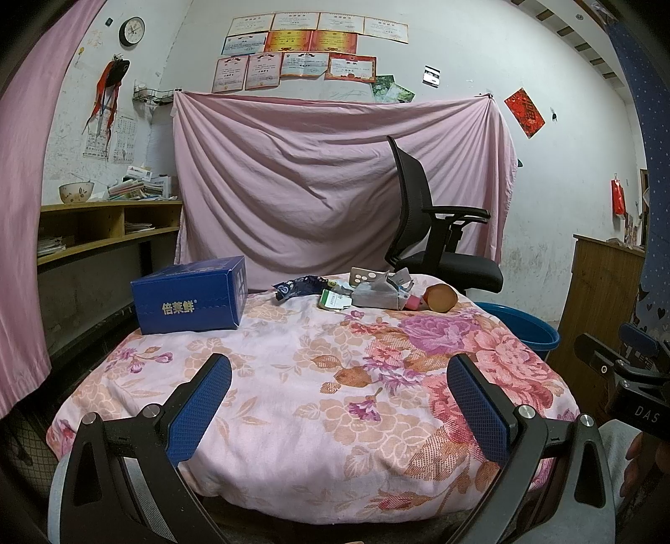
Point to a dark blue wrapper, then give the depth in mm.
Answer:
(299, 286), 429 mm

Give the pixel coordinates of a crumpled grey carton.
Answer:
[374,296]

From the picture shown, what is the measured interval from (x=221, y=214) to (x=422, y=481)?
128.0 centimetres

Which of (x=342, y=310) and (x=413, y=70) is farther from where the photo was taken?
(x=413, y=70)

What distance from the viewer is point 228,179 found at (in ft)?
3.669

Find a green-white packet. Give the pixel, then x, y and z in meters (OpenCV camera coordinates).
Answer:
(333, 301), at (-0.005, 0.030, 0.405)

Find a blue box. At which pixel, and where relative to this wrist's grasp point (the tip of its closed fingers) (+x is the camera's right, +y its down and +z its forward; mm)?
(190, 295), offset (-175, -18, 144)

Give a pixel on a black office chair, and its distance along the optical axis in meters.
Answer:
[436,243], 0.782 meters

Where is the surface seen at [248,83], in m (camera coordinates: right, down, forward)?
(-0.483, -1.103, 1.048)

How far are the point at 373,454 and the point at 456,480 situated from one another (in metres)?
0.064

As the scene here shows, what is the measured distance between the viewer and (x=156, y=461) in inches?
1.63

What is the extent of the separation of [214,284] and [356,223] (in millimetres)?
1034

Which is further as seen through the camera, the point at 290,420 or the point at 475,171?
the point at 475,171

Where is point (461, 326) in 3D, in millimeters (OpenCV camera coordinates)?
(182, 65, 339)

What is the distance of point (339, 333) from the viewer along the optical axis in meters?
0.320

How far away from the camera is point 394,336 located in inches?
12.05

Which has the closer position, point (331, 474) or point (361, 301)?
point (331, 474)

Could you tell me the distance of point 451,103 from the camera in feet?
3.647

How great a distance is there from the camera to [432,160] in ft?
3.945

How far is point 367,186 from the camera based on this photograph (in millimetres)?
1216

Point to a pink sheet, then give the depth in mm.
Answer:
(335, 184), 1195 mm

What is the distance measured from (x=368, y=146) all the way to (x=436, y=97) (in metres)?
0.580

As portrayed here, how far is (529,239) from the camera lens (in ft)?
4.575
